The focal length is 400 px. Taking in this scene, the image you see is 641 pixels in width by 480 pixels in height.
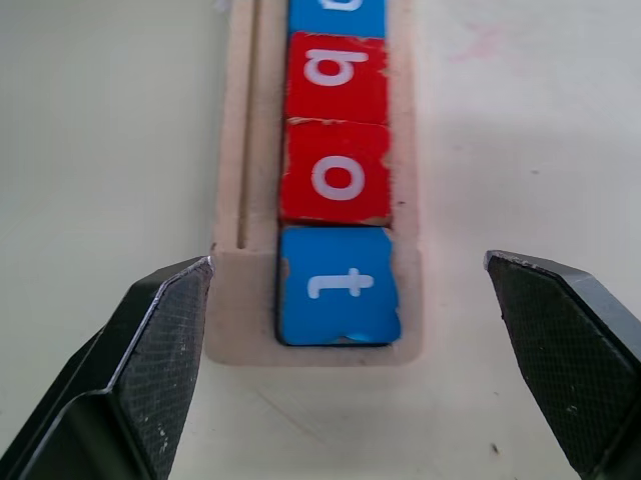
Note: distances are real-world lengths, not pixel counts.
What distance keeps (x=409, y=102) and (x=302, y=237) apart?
0.058m

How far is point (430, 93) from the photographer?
13.3 cm

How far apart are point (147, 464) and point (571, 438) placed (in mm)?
71

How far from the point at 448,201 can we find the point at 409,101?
0.034 m

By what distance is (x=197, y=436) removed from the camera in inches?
4.06

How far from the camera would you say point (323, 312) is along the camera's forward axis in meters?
0.102

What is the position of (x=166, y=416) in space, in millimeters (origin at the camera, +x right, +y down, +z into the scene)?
(-25, 30, 67)

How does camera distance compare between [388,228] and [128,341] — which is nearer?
[128,341]

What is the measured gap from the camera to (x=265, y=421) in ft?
0.345

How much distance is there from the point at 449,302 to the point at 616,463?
0.058m

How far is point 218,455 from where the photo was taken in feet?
0.336

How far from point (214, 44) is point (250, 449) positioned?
0.127 m

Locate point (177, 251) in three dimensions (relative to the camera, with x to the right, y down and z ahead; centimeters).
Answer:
(-4.1, 0.4, 11.6)

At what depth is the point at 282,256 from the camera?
0.347 feet

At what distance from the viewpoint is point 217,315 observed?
10.6cm

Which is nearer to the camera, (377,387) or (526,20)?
(377,387)

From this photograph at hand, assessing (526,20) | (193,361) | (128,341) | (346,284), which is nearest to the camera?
(128,341)

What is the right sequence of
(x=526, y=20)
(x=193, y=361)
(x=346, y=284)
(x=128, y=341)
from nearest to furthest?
1. (x=128, y=341)
2. (x=193, y=361)
3. (x=346, y=284)
4. (x=526, y=20)

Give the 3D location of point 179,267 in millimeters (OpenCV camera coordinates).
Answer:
(-29, 6, 84)

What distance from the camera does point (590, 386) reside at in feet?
0.211

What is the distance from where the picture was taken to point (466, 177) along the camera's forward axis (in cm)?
12.6

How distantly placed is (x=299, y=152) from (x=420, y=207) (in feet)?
0.135

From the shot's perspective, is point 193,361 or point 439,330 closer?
point 193,361
